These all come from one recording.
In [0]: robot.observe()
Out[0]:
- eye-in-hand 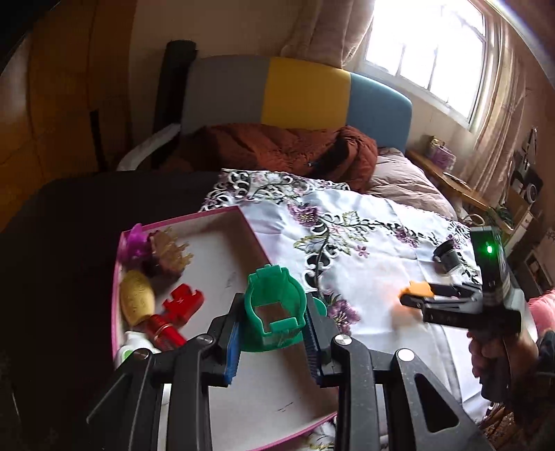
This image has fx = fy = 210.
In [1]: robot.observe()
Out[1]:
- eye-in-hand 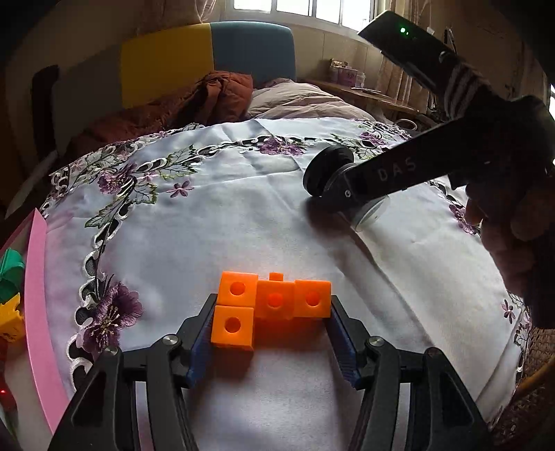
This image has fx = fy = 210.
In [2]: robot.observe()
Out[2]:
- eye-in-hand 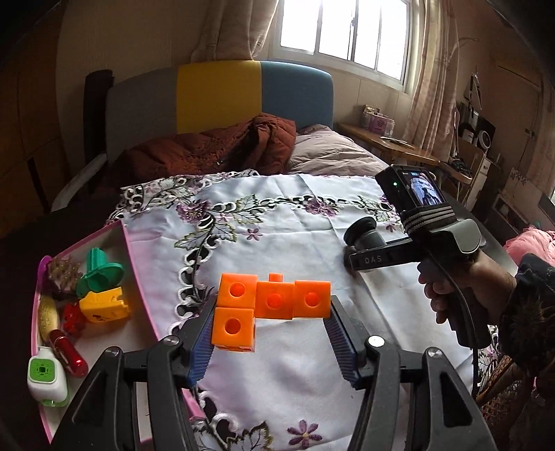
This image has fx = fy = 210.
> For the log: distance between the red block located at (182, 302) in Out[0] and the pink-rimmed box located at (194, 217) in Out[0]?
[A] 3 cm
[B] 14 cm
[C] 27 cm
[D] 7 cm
B
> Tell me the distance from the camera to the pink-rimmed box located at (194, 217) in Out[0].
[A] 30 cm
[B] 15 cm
A
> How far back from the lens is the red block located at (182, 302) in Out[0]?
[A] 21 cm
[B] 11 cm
A
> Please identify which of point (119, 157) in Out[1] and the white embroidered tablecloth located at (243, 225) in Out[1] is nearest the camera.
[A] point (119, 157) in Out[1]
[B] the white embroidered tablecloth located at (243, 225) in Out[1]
B
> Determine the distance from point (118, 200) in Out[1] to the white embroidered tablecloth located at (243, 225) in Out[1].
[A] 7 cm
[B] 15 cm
B
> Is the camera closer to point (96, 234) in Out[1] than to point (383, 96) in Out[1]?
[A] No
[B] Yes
B
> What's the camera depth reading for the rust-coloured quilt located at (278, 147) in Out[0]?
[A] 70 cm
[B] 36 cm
A
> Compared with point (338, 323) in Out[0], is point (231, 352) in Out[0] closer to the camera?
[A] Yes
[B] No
A
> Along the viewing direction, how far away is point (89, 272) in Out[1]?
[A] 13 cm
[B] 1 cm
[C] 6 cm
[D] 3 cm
A
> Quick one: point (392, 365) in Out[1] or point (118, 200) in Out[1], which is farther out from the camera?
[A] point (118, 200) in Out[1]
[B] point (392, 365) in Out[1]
A
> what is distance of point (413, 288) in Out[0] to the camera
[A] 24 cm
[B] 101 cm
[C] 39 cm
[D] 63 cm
A
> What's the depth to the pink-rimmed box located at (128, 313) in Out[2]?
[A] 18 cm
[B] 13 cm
A
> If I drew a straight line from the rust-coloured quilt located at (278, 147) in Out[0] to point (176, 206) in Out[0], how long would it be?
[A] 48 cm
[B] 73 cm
A
